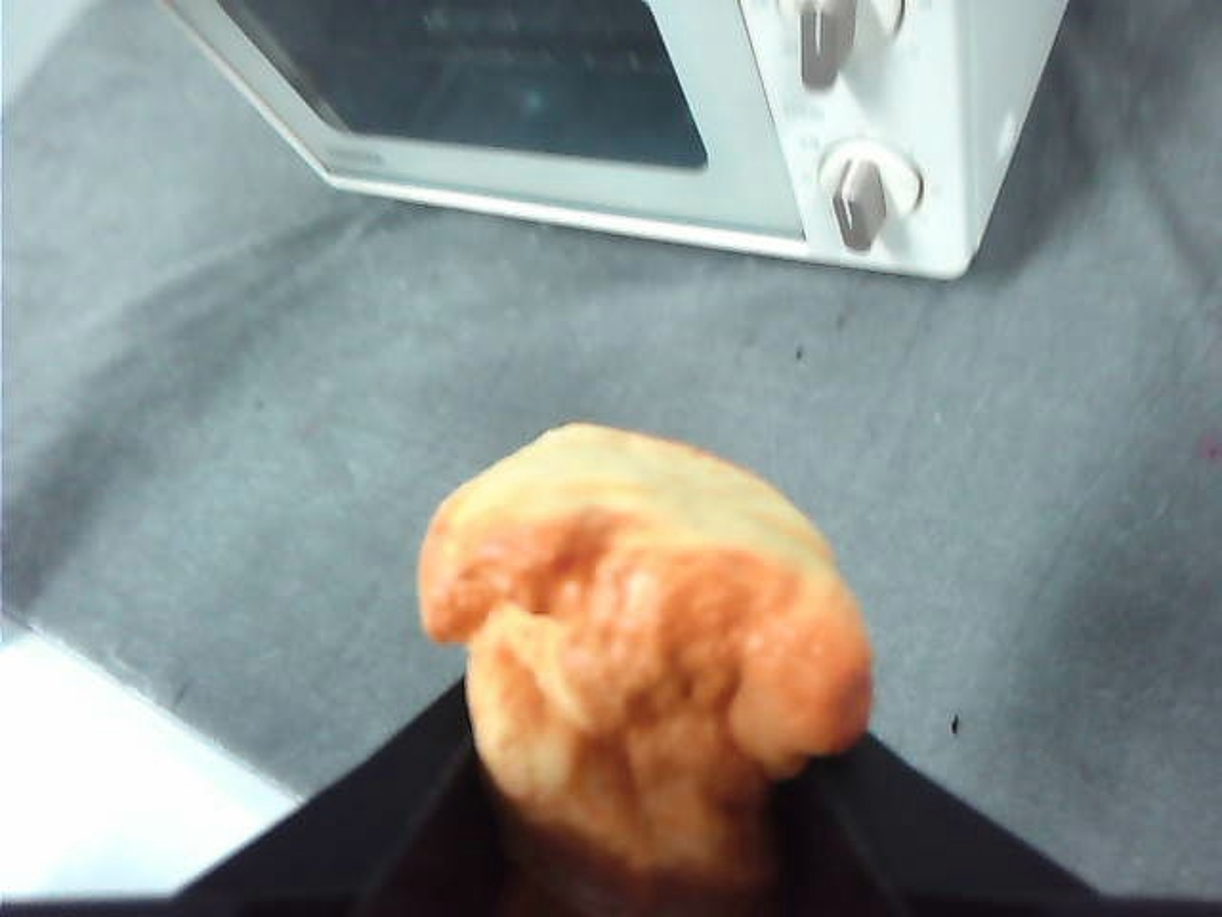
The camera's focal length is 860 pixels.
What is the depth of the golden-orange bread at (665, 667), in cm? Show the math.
True span ~ 3.9 cm
Edges: (471, 724), (860, 610)
Span in the image = sqrt((860 - 471)**2 + (724 - 610)**2) = 405 px
Depth = focal length * true span / span in the image = 860 * 3.9 / 405 = 8.3 cm
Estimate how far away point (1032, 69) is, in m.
0.336
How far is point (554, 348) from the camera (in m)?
0.427
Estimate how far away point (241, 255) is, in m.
0.545
